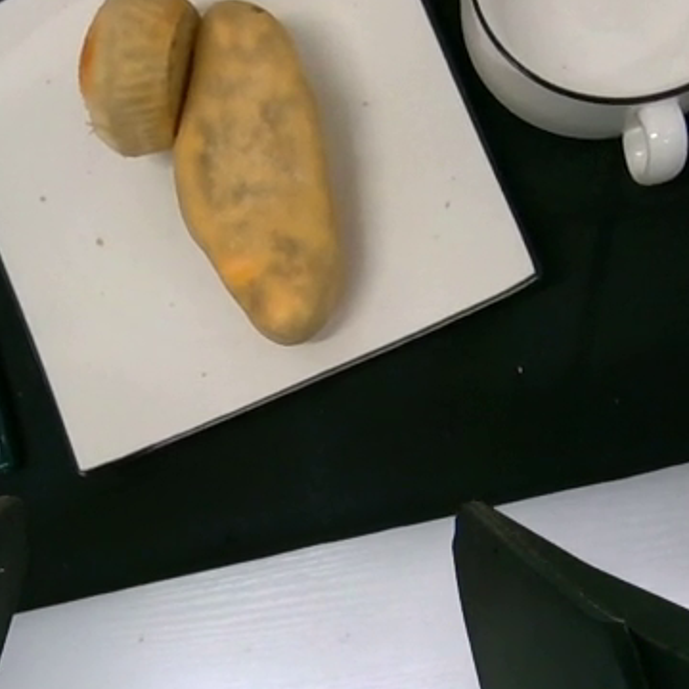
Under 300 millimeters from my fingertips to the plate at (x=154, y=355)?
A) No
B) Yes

B

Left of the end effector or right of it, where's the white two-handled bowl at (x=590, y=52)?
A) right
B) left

A

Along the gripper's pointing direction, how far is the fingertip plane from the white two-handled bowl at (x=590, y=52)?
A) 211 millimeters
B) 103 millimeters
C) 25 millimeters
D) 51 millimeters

A

